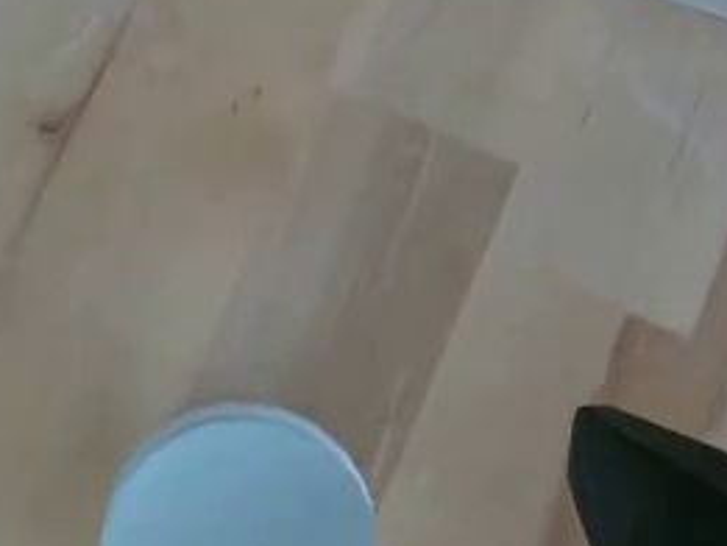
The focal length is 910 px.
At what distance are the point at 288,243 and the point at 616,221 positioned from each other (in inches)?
2.60

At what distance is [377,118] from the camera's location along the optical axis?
191 mm

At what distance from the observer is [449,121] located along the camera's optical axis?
7.61 inches

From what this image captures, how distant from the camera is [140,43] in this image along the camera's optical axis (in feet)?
0.614

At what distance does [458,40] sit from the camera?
0.643 feet

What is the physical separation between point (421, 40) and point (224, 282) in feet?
0.214

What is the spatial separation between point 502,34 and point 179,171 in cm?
7.3

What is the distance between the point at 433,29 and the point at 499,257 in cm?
5.0

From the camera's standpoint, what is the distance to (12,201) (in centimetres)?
17.8

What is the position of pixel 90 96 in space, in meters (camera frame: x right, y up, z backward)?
(-0.057, 0.037, -0.184)

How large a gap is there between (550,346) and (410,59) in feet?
0.213

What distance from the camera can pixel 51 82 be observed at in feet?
0.601

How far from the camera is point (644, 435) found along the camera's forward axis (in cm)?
10.3

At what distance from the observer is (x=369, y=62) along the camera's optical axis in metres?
0.193

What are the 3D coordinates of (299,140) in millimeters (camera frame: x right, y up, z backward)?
(-14, 27, -188)

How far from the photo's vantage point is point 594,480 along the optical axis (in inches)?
4.31

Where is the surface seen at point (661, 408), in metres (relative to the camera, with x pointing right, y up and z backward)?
(0.057, -0.027, -0.190)

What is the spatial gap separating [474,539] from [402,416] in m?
0.027
